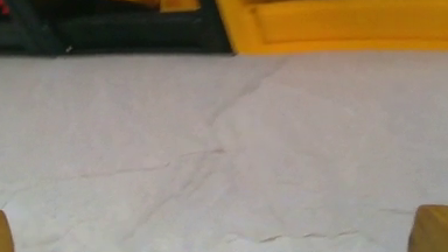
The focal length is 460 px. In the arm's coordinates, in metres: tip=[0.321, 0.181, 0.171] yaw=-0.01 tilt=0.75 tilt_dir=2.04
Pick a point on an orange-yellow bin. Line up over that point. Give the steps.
Orange-yellow bin: at (360, 25)
Where the gripper would land: (330, 183)
Gap right in the image ≈ 0.023 m
Gap up in the image ≈ 0.070 m
Image right, in the arm's axes = (cos(yaw), sin(yaw)) = (cos(-0.01), sin(-0.01)) = (1.000, -0.010)
Image up, in the arm's axes = (-sin(yaw), cos(yaw)) = (0.010, 1.000)
Move = gap right × image right + gap up × image up = 0.023 × (1.000, -0.010) + 0.070 × (0.010, 1.000) = (0.024, 0.070) m
Target = tip + move = (0.321, 0.181) + (0.024, 0.070) = (0.345, 0.251) m
Length of the move = √(0.024² + 0.070²) = 0.074 m
Lined up already (within 0.02 m)? 0.074 ≥ 0.02, so no
